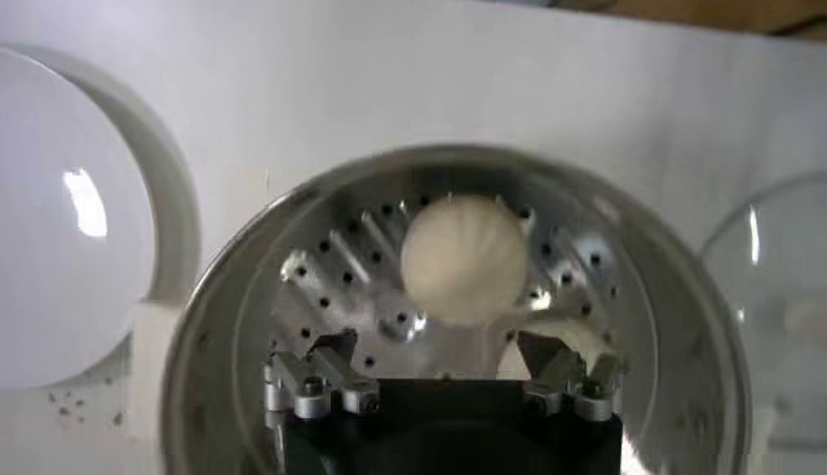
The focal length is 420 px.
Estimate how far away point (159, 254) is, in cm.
41.2
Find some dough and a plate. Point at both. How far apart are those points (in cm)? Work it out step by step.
Dough: pixel (463, 247), depth ≈ 22.9 cm
Plate: pixel (75, 209), depth ≈ 40.4 cm
Difference in the image plane ≈ 35.6 cm
Depth difference = 40.4 − 22.9 = 17.5 cm
Distance = √(difference in the image plane² + depth difference²) = √(35.6² + 17.5²) = 39.7 cm
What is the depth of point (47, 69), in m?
0.367
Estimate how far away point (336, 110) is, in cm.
39.6
